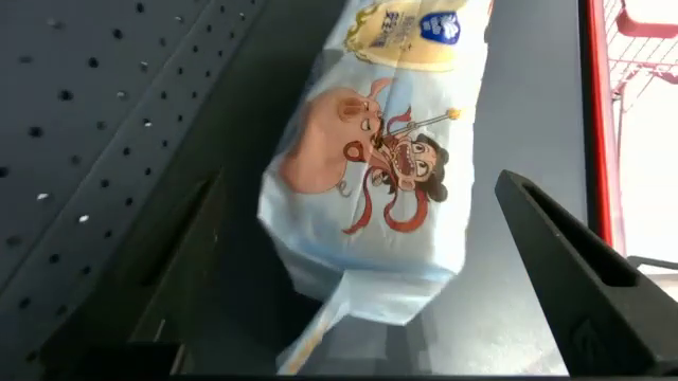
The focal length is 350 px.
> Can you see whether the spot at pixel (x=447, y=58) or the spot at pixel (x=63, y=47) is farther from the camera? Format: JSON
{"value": "spot at pixel (x=63, y=47)"}
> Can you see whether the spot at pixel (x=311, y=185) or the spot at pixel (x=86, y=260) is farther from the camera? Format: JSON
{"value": "spot at pixel (x=86, y=260)"}
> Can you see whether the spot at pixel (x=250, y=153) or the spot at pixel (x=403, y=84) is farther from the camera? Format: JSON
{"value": "spot at pixel (x=250, y=153)"}
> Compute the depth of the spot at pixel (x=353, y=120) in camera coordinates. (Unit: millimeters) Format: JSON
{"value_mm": 123}
